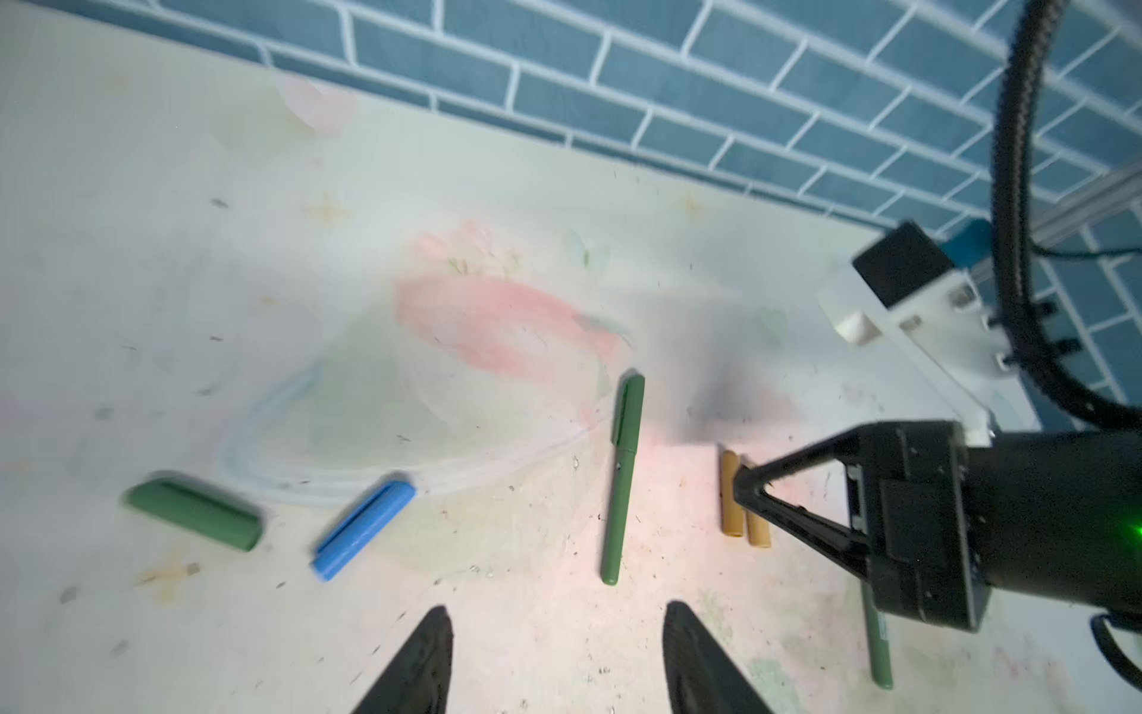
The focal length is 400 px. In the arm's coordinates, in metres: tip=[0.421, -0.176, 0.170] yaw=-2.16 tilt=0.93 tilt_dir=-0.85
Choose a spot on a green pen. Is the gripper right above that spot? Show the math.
Green pen: at (624, 432)
Spot straight below the gripper: (462, 601)
Offset right in the picture ≈ 0.103 m
Offset up in the picture ≈ 0.098 m
Picture right, in the arm's axes = (cos(yaw), sin(yaw)) = (cos(-2.16), sin(-2.16)) = (-0.556, -0.831)
Picture up, in the arm's axes = (-sin(yaw), cos(yaw)) = (0.831, -0.556)
Move = offset right × picture right + offset up × picture up = 0.103 × (-0.556, -0.831) + 0.098 × (0.831, -0.556) = (0.024, -0.140) m
Goal = tip + move = (0.421, -0.176) + (0.024, -0.140) = (0.445, -0.316) m
Length of the move = √(0.024² + (-0.140)²) = 0.142 m
Lined up (within 0.02 m)? 0.142 ≥ 0.02, so no
